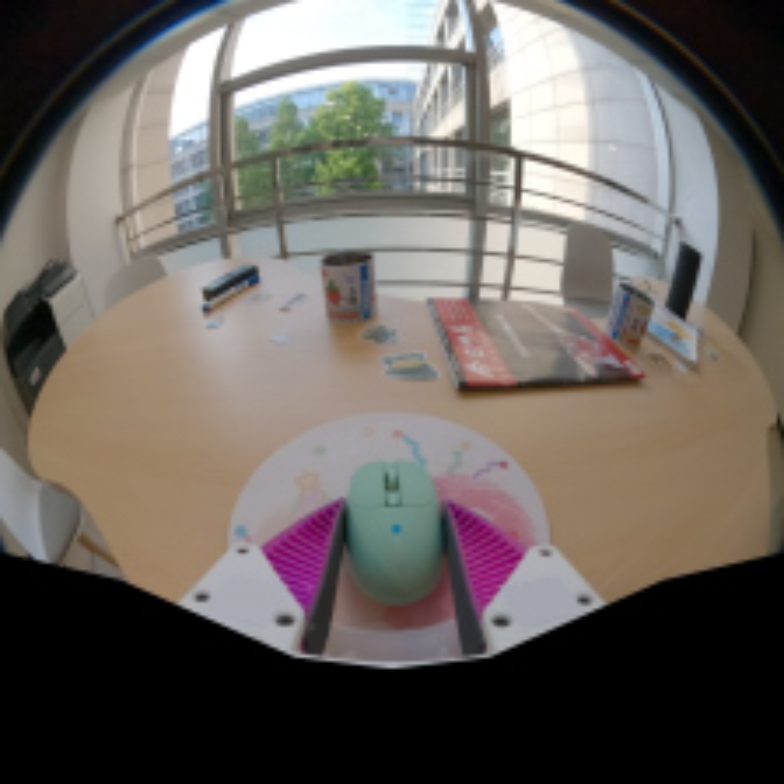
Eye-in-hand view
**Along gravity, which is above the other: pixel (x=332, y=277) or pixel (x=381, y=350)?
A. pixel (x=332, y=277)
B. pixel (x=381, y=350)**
A. pixel (x=332, y=277)

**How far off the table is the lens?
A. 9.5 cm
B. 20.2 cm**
B. 20.2 cm

